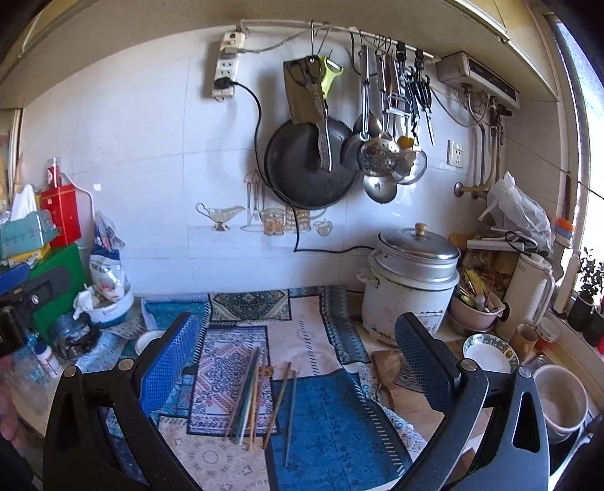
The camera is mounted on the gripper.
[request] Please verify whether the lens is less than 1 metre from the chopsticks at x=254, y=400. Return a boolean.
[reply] true
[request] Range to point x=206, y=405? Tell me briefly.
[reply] It's about 0.373 metres away.
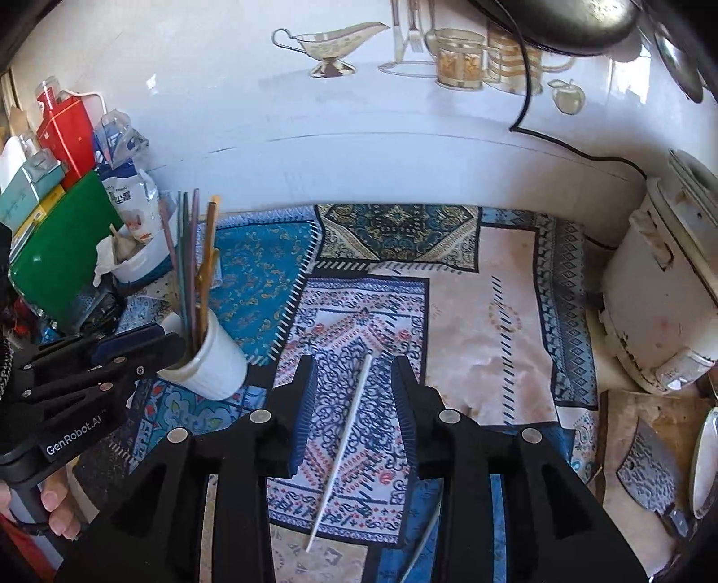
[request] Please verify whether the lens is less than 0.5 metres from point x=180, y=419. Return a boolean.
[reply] true
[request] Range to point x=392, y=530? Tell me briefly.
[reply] It's about 0.199 metres away.
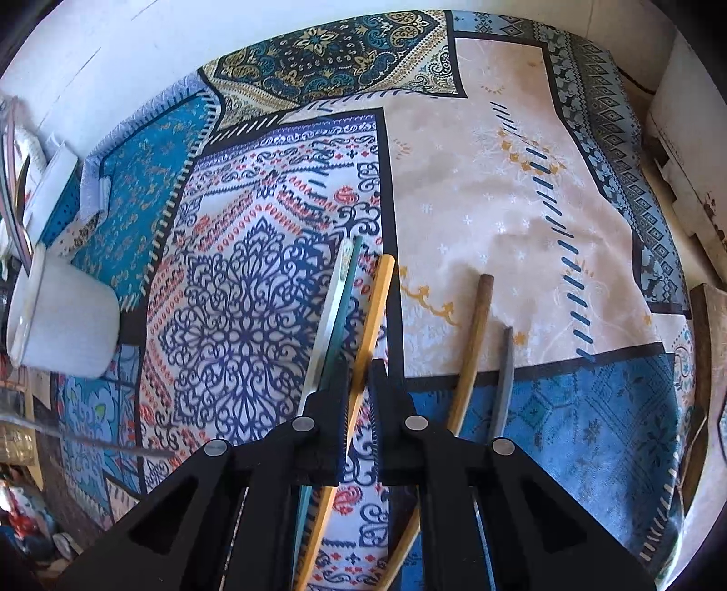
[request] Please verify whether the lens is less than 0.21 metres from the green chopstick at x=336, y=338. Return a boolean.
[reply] true
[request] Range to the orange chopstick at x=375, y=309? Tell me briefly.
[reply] It's about 0.132 metres away.
